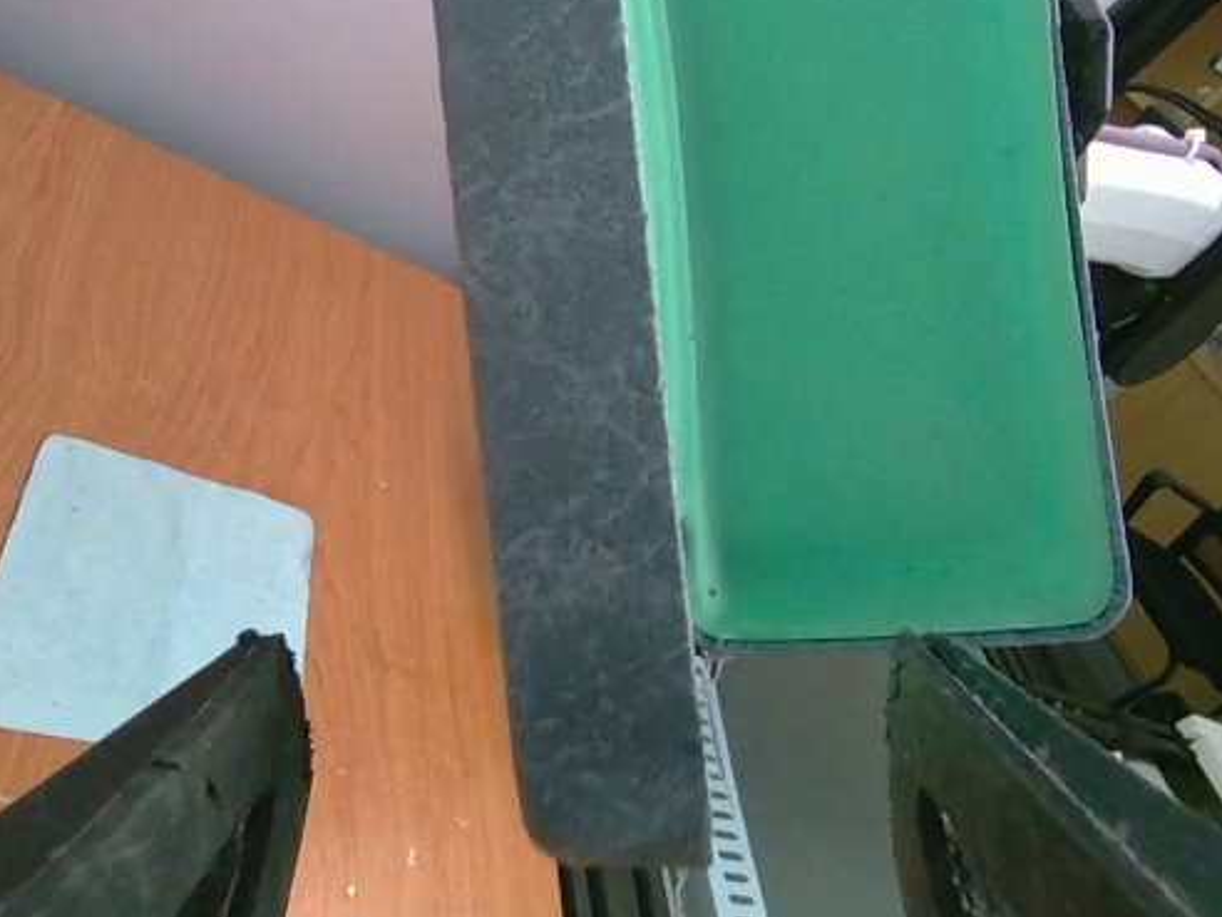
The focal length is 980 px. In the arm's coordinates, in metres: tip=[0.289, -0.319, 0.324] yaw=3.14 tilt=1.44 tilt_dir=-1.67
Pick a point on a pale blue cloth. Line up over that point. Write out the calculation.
Pale blue cloth: pixel (137, 565)
Where the gripper would land: (594, 699)
Gap right in the picture: about -0.026 m
Gap up in the picture: about 0.239 m
Picture right, in the arm's axes = (cos(yaw), sin(yaw)) = (cos(3.14), sin(3.14)) = (-1.000, 0.002)
Picture up, in the arm's axes = (-sin(yaw), cos(yaw)) = (-0.002, -1.000)
Move = gap right * picture right + gap up * picture up = -0.026 * (-1.000, 0.002) + 0.239 * (-0.002, -1.000) = (0.026, -0.239) m
Target = tip + move = (0.289, -0.319) + (0.026, -0.239) = (0.315, -0.558) m
Length of the move = sqrt(0.026^2 + (-0.239)^2) = 0.240 m
Lined up before the move (within 0.02 m)? 0.240 >= 0.02, so no
